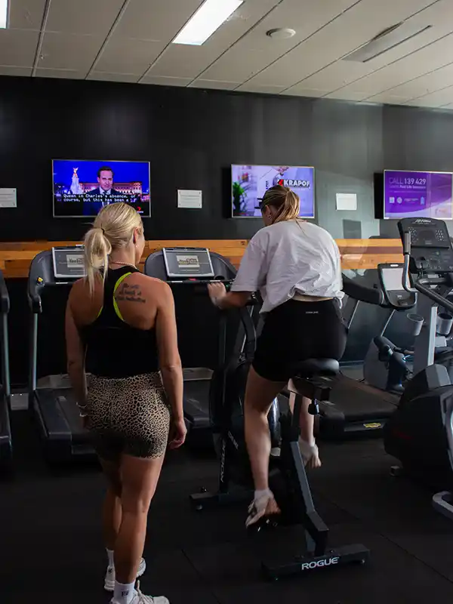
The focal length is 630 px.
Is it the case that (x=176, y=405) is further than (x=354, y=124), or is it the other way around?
(x=354, y=124)

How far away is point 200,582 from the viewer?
8.63 ft

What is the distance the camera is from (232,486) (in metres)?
3.52

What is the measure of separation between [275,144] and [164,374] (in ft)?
16.6

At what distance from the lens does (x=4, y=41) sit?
4.81 m

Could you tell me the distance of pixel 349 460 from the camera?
4.18 metres

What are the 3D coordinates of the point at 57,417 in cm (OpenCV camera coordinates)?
(-118, 80, 439)

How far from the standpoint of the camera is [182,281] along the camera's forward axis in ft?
18.2

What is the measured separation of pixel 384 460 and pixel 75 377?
8.46ft

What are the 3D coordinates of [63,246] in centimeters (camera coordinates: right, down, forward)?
(-150, -51, 576)

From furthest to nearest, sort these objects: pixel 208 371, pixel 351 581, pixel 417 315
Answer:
pixel 208 371, pixel 417 315, pixel 351 581

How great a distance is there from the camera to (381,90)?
21.4ft

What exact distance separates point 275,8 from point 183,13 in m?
0.64

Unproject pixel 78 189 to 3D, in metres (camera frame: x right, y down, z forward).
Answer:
(-1.42, -1.08, 6.04)

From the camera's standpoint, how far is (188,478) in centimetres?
387

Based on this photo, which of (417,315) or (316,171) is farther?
(316,171)

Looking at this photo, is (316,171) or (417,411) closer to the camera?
(417,411)

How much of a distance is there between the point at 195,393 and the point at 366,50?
3171 mm

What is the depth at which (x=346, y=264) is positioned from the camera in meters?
7.04

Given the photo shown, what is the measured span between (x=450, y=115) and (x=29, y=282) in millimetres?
5275

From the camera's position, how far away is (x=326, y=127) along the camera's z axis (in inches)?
273

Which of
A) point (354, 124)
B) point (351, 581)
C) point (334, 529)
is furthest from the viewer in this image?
point (354, 124)

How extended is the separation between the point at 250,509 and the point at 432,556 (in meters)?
0.86
